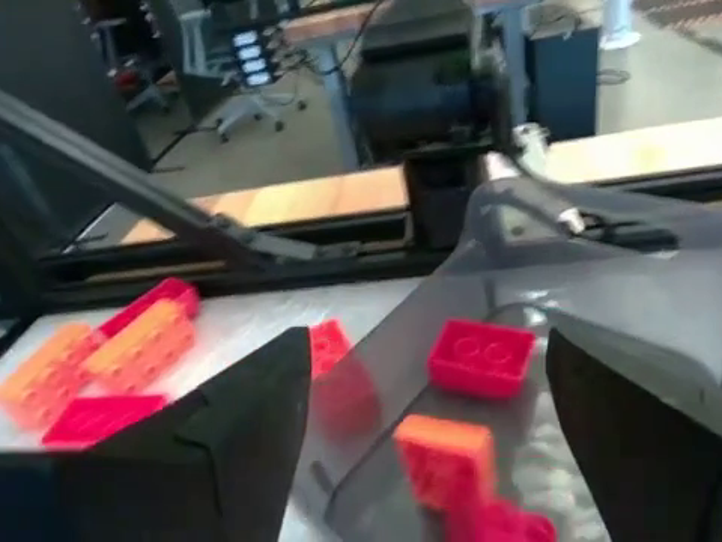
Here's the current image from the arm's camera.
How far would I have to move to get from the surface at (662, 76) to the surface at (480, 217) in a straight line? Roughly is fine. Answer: 289 cm
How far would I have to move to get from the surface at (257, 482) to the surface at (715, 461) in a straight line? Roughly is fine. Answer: 6 cm
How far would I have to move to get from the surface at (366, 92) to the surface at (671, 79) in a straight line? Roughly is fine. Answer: 287 cm
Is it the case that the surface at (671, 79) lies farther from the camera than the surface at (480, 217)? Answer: yes
